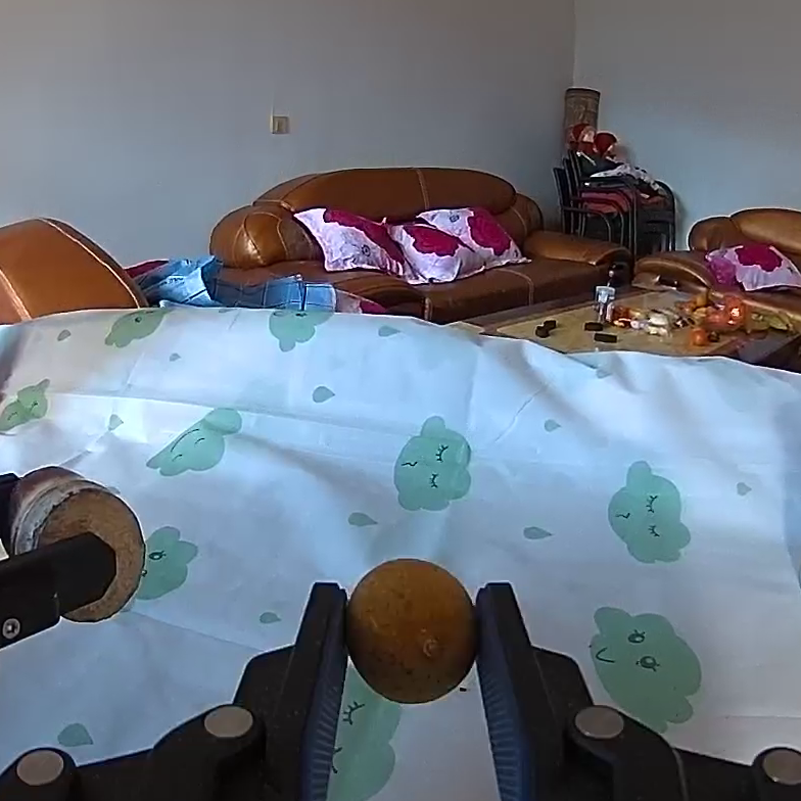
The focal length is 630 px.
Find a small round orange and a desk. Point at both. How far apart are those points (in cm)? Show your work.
Small round orange: pixel (412, 631), depth ≈ 10.7 cm
Desk: pixel (501, 452), depth ≈ 35.1 cm
Difference in the image plane ≈ 5.9 cm
Depth difference = 35.1 − 10.7 = 24.4 cm
Distance = √(difference in the image plane² + depth difference²) = √(5.9² + 24.4²) = 25.1 cm
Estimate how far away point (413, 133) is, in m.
3.23
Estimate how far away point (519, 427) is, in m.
0.35
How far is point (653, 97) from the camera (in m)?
3.63
